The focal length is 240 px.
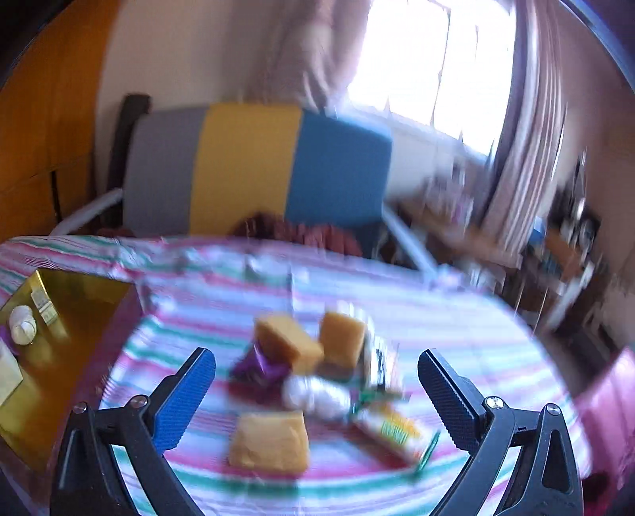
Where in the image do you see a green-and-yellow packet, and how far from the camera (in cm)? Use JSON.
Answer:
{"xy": [393, 431], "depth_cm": 21.1}

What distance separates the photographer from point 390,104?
1000 millimetres

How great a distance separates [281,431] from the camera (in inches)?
7.26

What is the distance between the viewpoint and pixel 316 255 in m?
0.489

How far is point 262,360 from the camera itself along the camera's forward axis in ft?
0.794

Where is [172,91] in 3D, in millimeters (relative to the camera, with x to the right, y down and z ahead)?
(-721, -934, 788)

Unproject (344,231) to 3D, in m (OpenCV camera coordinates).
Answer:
(0.109, -0.179, 0.934)

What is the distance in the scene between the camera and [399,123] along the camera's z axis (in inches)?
40.33

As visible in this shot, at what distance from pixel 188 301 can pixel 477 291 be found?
0.687m

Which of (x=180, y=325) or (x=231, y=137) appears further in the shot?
(x=231, y=137)

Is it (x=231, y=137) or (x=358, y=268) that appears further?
(x=231, y=137)

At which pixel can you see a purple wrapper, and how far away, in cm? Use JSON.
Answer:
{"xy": [258, 367], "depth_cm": 23.5}

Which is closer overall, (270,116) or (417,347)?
(417,347)

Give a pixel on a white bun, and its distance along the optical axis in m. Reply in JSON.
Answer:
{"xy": [314, 393], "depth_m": 0.226}

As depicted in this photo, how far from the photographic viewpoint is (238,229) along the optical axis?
0.631 m

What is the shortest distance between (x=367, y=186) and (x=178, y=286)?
775 mm

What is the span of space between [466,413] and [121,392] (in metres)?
0.301

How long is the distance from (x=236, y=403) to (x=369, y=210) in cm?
84.8

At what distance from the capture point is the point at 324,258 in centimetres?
49.0

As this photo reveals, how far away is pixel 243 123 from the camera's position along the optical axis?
757 mm
